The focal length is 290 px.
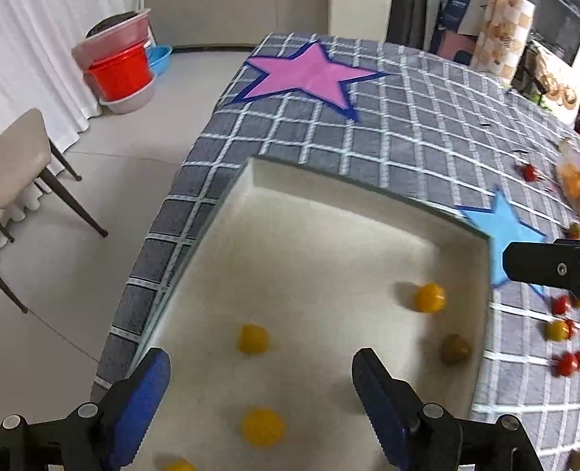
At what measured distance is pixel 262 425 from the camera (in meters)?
0.138

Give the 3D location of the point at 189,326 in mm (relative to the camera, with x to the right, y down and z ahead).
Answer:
(-70, 63, 186)

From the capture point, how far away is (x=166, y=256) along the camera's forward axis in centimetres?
21.7

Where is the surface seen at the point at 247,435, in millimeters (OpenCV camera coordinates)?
(-22, 113, 134)

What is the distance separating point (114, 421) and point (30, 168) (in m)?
0.796

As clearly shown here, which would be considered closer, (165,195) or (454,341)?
(454,341)

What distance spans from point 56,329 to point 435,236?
1.048 metres

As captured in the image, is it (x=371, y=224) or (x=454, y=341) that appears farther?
(x=371, y=224)

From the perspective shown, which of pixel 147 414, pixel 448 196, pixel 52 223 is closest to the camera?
pixel 147 414

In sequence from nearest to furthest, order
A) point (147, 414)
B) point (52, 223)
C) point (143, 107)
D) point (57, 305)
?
point (147, 414), point (57, 305), point (52, 223), point (143, 107)

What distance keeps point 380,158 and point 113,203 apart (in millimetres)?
1004

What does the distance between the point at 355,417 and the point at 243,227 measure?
0.164 m

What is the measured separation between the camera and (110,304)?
0.746 m

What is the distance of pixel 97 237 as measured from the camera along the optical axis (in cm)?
86.9

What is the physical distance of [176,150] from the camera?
3.525ft

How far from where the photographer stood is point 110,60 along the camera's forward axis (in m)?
0.988

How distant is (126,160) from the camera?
3.482 ft

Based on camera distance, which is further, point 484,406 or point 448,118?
point 448,118

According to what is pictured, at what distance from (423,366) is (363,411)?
2.12 inches

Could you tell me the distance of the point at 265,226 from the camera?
0.231 m

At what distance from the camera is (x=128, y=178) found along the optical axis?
100.7cm

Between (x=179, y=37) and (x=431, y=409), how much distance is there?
2120 millimetres

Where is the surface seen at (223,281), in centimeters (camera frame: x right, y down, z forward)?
(-4.8, 3.3, 20.5)
